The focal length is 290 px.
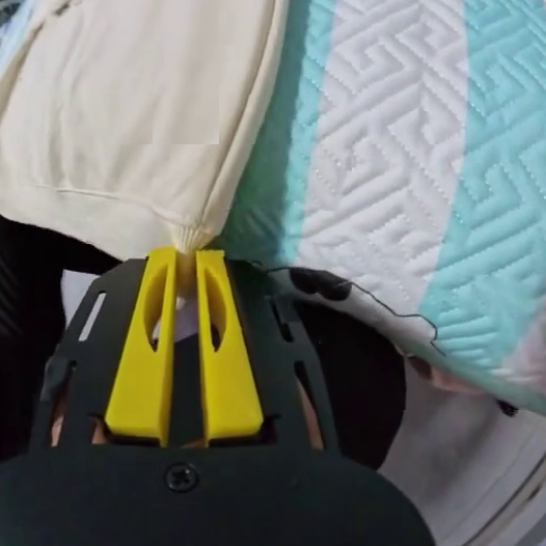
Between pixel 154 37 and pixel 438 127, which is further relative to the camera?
pixel 154 37

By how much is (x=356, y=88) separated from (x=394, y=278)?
98mm

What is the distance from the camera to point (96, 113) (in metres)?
0.200

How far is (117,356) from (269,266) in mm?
129

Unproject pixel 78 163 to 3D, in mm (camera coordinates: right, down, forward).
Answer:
(-175, -102, 216)

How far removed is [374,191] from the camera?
14.2 centimetres

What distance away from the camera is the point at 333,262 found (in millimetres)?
164

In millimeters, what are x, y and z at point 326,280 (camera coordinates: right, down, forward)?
(31, 5, 171)

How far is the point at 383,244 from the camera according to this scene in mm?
147

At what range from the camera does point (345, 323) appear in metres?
0.183

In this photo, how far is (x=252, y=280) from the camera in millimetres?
103

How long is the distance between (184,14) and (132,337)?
0.226 metres

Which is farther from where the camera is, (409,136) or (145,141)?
(145,141)

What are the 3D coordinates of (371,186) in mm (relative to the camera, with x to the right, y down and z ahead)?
(50, -41, 142)

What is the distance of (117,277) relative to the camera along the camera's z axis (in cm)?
9.1

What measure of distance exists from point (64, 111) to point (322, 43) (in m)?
0.259

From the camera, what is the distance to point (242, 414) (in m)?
0.064

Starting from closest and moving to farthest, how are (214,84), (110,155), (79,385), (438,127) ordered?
1. (79,385)
2. (438,127)
3. (214,84)
4. (110,155)

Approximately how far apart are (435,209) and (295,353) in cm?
10.0

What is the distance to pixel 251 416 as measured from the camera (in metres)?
0.064

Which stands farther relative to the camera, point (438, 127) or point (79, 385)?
point (438, 127)

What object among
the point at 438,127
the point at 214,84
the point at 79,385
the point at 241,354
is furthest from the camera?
the point at 214,84

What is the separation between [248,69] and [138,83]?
0.099m
